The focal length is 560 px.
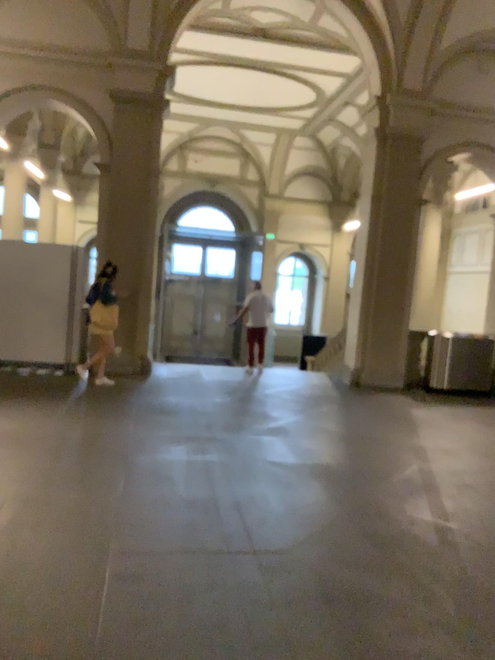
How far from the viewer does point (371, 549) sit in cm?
335

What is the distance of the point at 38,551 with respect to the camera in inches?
119

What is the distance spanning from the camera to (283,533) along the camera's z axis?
3.47 metres

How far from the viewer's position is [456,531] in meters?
3.71

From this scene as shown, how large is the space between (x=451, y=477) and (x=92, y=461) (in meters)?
3.02

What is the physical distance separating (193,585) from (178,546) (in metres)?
0.41

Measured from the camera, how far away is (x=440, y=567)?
3.20 meters

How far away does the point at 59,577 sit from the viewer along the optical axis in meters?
2.78

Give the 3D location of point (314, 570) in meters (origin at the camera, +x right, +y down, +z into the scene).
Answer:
(0.36, 1.32, 3.05)

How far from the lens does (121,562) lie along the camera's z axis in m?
2.97

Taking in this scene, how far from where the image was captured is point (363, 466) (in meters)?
4.89

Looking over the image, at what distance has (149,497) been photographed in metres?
3.86

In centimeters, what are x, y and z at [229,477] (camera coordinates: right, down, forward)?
(-15, 117, 438)

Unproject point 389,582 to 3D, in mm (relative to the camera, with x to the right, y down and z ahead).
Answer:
(753, 1362, 2982)
